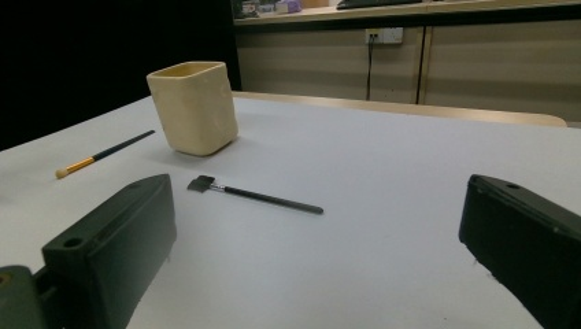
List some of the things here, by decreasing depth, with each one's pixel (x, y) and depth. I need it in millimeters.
1. white power outlet: [388, 34]; 1375 mm
2. makeup brush: [60, 173]; 394 mm
3. beige square cup: [192, 100]; 359 mm
4. makeup brush: [202, 184]; 340 mm

